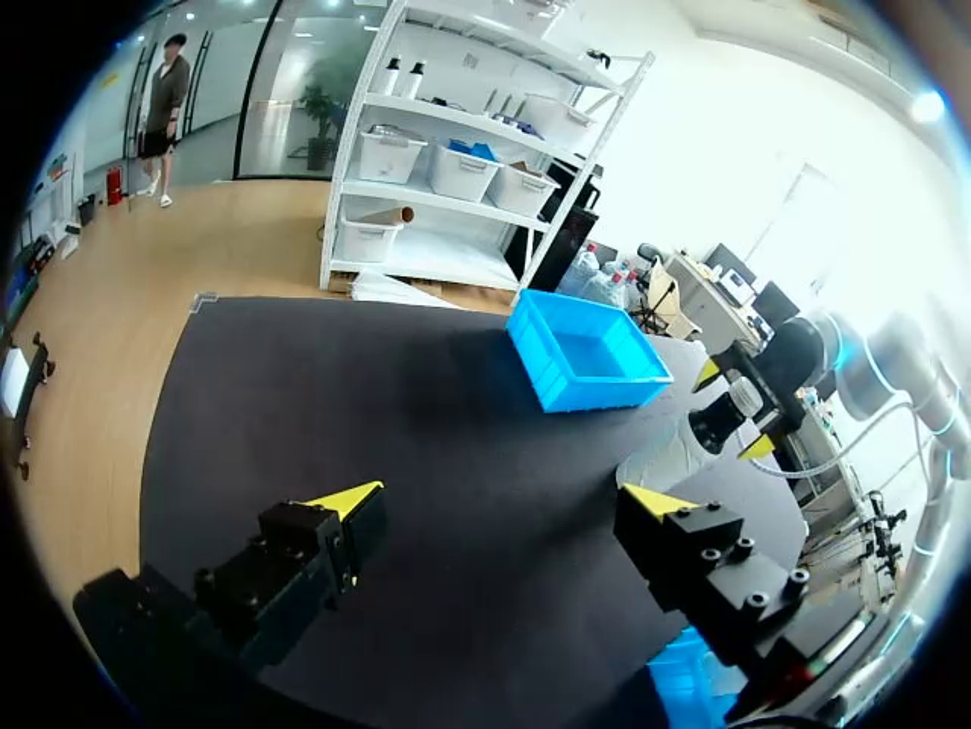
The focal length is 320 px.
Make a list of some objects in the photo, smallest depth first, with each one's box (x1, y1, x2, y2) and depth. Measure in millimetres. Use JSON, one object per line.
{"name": "white bottle", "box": [616, 377, 763, 492], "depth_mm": 279}
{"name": "blue plastic bin", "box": [507, 290, 672, 413], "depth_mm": 517}
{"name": "white metal shelf", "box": [364, 93, 584, 166], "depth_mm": 1078}
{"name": "white plastic bin", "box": [360, 131, 428, 184], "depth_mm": 1082}
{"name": "white plastic bin", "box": [519, 94, 596, 150], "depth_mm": 1161}
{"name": "white plastic bin", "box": [428, 144, 502, 202], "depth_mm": 1213}
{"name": "white metal shelf", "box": [343, 166, 549, 232], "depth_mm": 1215}
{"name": "white plastic bin", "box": [335, 214, 404, 263], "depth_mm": 1335}
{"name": "brown cardboard tube", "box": [354, 207, 414, 225], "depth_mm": 1340}
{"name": "white plastic bin", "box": [489, 166, 560, 217], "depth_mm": 1361}
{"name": "white metal shelf", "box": [332, 226, 519, 292], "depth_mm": 1684}
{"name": "white bottle", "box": [555, 243, 599, 296], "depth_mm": 2037}
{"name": "white desk", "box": [665, 254, 762, 354], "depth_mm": 2239}

